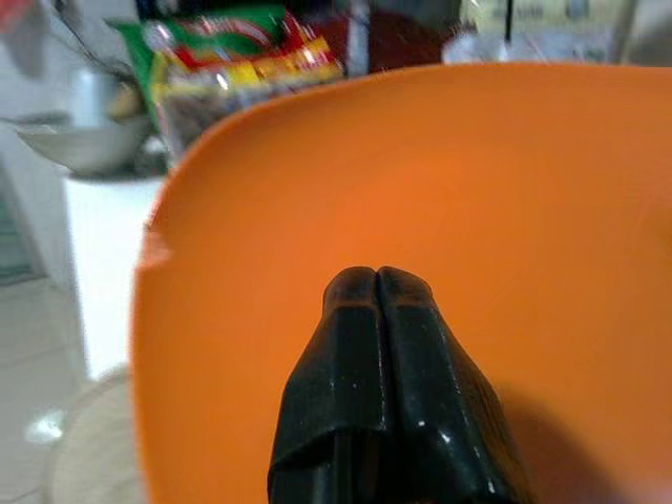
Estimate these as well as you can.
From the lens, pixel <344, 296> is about 3 inches away.
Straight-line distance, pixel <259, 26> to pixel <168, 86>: 5 inches.
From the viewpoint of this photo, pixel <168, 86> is 12 inches away.
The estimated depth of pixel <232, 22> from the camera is 15 inches.
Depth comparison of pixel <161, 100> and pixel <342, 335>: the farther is pixel <161, 100>.
